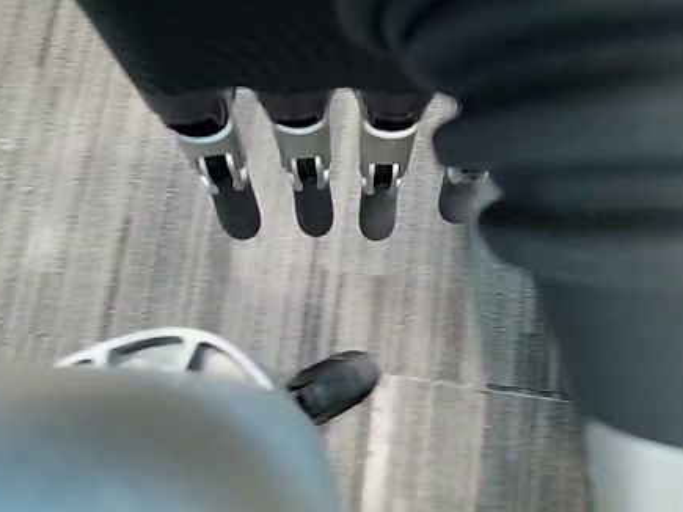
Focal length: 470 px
Checking: how far is point column 409, row 117 from my camera right now? [mm] Reply in plain English.
Answer: The camera sees point column 409, row 117 at a depth of 137 mm.
Along the optical axis, what's the offset from point column 250, row 489 to point column 62, row 217? [mm] Reply in plain English.
Answer: The range offset of point column 62, row 217 beyond point column 250, row 489 is 480 mm.
If you measured straight from point column 51, row 501 to point column 409, row 117 with a ruler, what would you get? [mm] Reply in plain English.
Answer: The 3D distance between point column 51, row 501 and point column 409, row 117 comes to 127 mm.
Which is closer: point column 366, row 394, point column 262, row 71? Reply in plain English.
Answer: In the depth comparison of point column 366, row 394 and point column 262, row 71, the closer one is point column 262, row 71.
